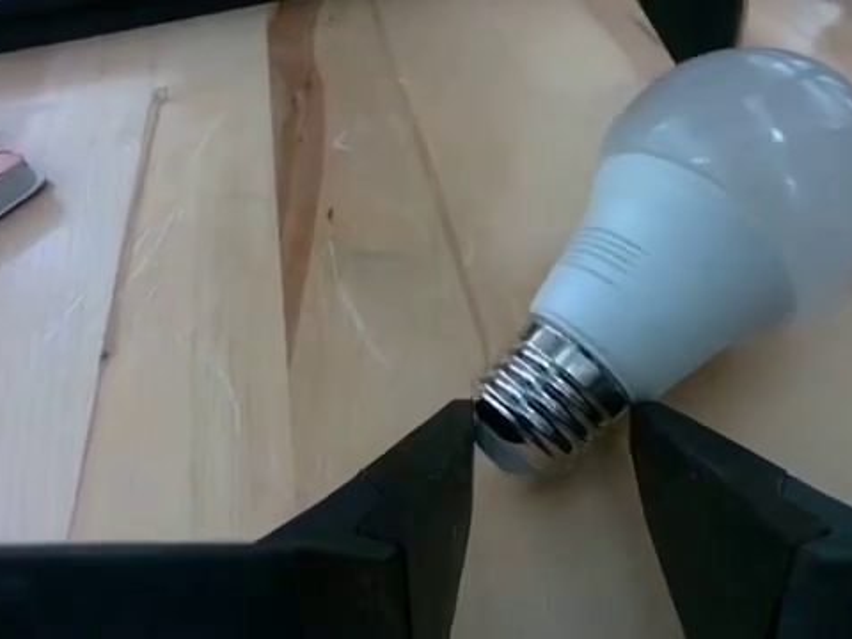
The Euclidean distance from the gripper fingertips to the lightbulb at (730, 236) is 0.046 m.
